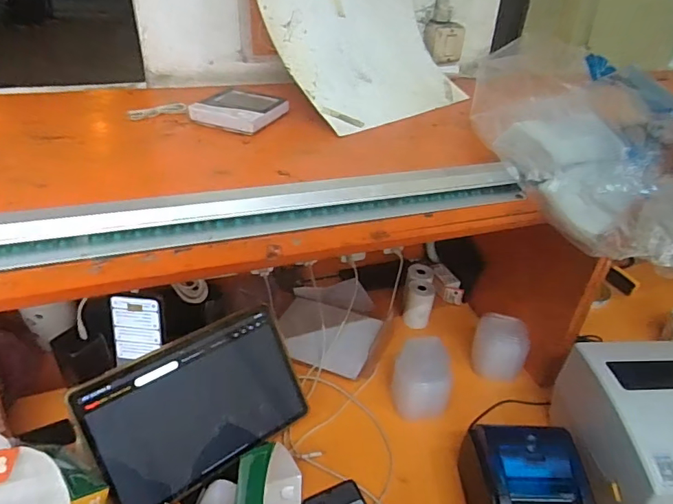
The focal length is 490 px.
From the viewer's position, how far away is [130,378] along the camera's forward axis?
57.0 cm

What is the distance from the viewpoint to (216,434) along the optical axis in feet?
2.13

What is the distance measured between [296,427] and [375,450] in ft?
0.40

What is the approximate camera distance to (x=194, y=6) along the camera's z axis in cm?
72.4

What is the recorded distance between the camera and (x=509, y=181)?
51.7 cm

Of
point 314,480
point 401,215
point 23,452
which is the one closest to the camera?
point 401,215

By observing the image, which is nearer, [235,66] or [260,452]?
[260,452]

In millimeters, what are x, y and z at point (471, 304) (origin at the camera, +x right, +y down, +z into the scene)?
(271, 105, 975)

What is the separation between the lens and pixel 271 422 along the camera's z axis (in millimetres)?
657

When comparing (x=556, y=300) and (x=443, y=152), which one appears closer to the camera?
(x=443, y=152)

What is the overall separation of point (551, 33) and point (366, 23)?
5.760 feet

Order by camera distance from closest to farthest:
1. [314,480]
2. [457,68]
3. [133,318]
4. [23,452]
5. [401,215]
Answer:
[401,215] < [23,452] < [314,480] < [133,318] < [457,68]

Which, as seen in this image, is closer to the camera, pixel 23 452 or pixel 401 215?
pixel 401 215

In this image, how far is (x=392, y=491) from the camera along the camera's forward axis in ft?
2.14

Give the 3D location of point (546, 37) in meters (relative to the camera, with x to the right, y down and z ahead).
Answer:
(0.940, -0.962, 2.179)

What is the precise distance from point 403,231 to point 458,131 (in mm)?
267

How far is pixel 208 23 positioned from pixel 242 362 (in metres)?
0.50

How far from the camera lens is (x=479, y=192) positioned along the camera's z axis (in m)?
0.52

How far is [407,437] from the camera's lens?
0.71m

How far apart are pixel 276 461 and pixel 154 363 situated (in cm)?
20.2

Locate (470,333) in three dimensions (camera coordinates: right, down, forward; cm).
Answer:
(23.9, 14.5, 87.2)

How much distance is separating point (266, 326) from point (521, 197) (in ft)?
1.17

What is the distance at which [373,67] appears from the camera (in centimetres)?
74.3
